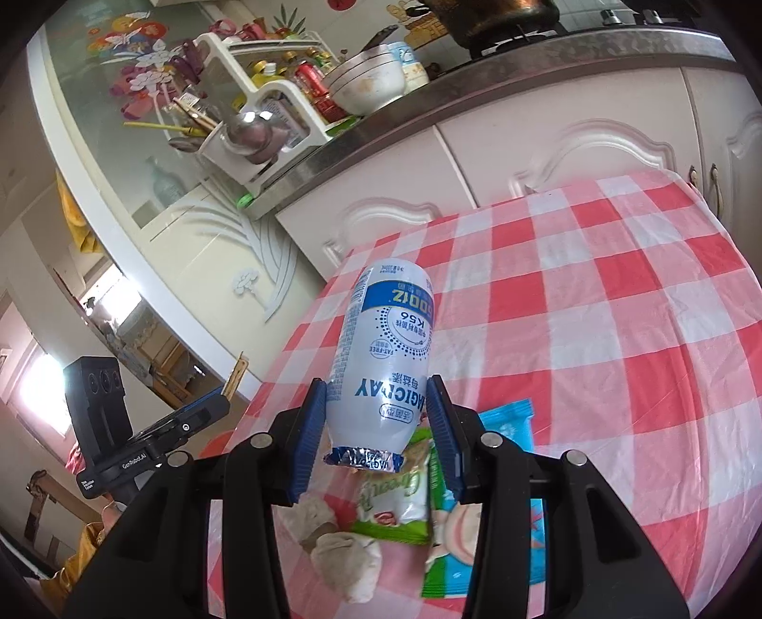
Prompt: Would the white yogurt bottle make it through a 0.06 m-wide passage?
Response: Yes.

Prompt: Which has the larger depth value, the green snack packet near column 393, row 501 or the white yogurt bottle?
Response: The green snack packet.

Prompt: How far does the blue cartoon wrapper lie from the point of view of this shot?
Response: Approx. 0.127 m.

